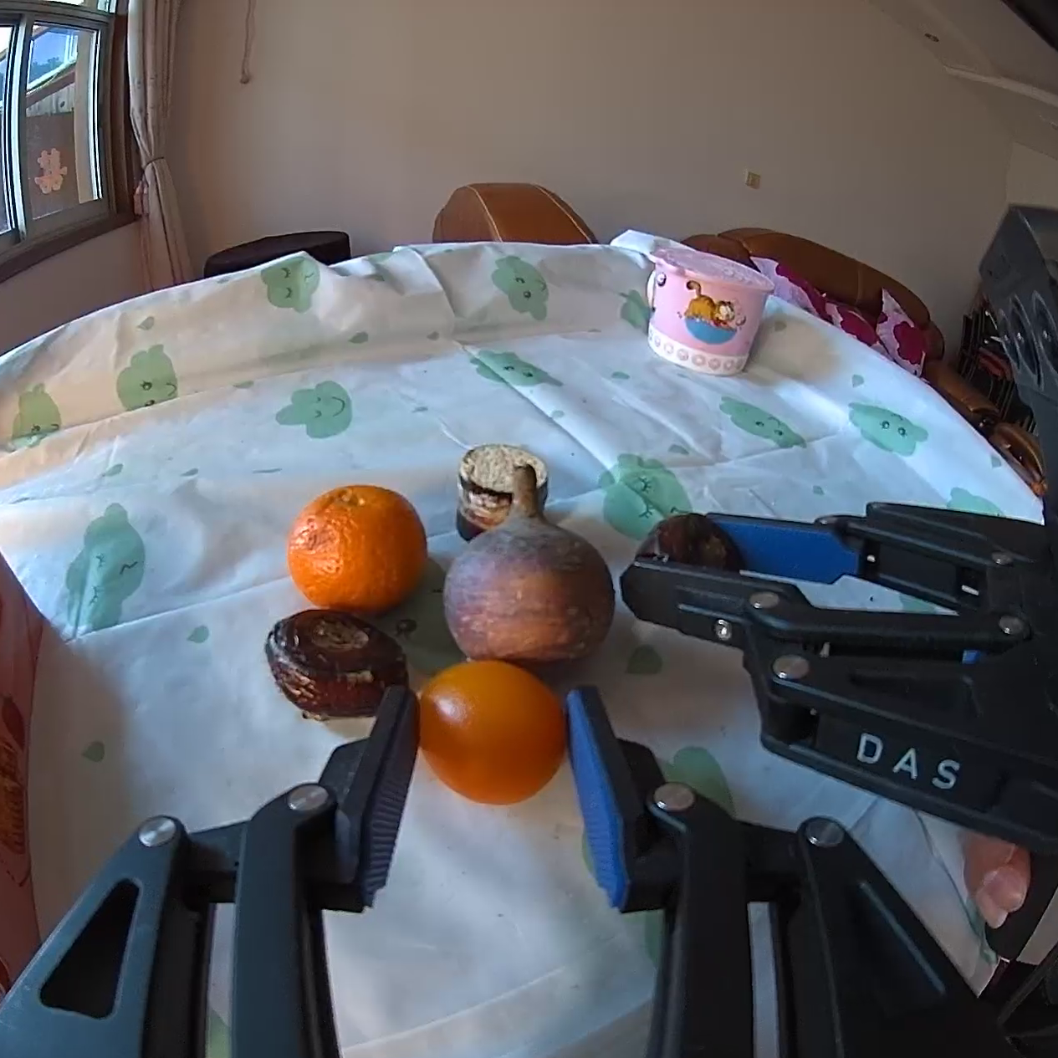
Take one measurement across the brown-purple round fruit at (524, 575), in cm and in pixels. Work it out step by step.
Real span ≈ 4.5 cm
Edges: (469, 543), (610, 627)
Apparent span = √((610 − 469)² + (627 − 543)²) = 164 px
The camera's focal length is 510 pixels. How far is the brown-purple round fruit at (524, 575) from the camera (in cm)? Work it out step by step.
Distance = focal length × real span ÷ apparent span = 510 × 4.5 ÷ 164 = 14.0 cm
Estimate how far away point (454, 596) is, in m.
0.136
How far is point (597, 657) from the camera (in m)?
0.162
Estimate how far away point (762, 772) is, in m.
0.132
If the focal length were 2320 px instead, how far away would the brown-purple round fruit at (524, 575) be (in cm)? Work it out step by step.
Distance = focal length × real span ÷ apparent span = 2320 × 4.5 ÷ 164 = 63.7 cm
